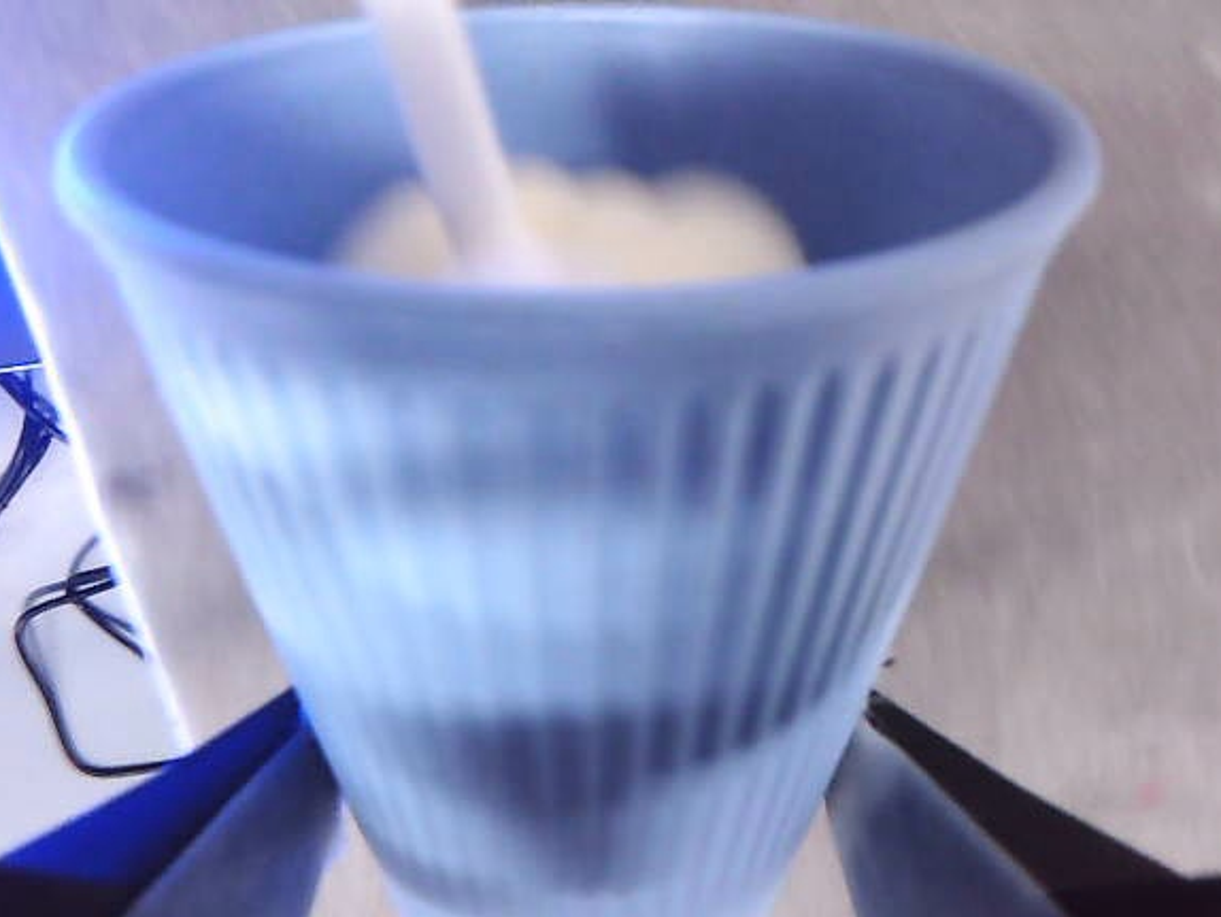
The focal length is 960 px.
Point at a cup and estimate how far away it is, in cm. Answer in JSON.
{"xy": [592, 554], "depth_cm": 6.8}
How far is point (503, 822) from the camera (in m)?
0.089
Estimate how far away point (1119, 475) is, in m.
0.226
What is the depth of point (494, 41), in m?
0.113
